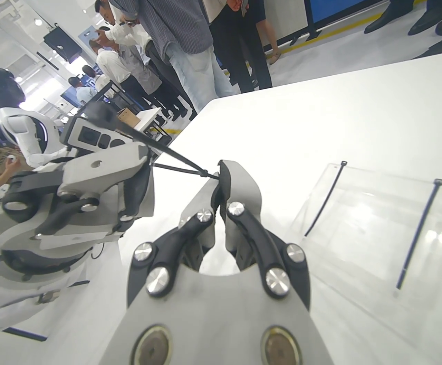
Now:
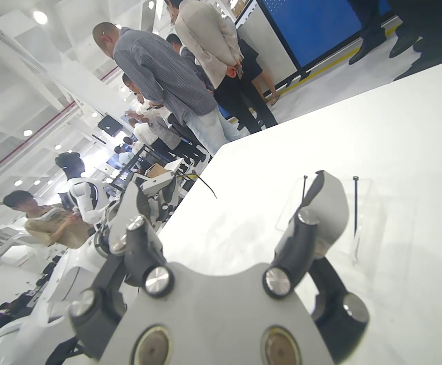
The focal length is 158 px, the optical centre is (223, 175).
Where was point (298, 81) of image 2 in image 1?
[305, 41]
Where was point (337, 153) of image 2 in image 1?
[381, 135]
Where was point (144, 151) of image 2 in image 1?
[111, 90]
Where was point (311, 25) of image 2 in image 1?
out of view
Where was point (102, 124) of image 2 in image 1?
[50, 40]
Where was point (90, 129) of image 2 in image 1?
[34, 43]
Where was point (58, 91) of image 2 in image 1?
out of view
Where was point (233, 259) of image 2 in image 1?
[216, 248]
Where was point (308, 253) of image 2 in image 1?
on the gripper
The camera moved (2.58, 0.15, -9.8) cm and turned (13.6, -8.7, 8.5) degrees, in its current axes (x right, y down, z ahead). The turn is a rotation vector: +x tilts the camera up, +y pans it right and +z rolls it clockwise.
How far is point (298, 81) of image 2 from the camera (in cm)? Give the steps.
Match in image 1: (305, 41)
Lens distortion: small
Without the rotation = (305, 41) rotated by (-13.6, 8.7, -8.5) degrees = (304, 78)
Parallax in x = 304 - 298 = 6 px, too small to triangulate
Depth ~ 206.1 cm
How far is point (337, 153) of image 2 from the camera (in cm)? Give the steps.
Match in image 1: (381, 135)
Lens distortion: small
Without the rotation = (381, 135) rotated by (-13.6, 8.7, -8.5) degrees = (420, 142)
Parallax in x = 420 - 337 = 83 px
Pixels from centre = 420 - 223 = 197 px
Depth = (focal length * move right - pixels from centre * move ahead) / parallax = (158 * 2.58 - 197 * (-9.8)) / 83 = (407.64 - (-1930.6)) / 83 = 2338.24 / 83 = 28.2 cm
